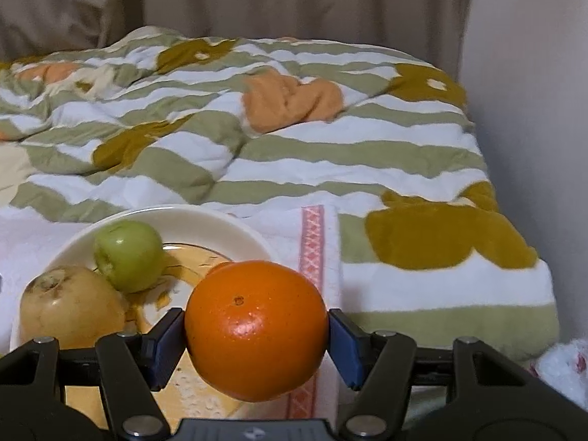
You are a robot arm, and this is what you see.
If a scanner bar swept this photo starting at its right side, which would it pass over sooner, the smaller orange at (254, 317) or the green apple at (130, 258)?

the smaller orange

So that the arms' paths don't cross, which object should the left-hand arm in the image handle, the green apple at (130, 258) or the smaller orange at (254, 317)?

the green apple

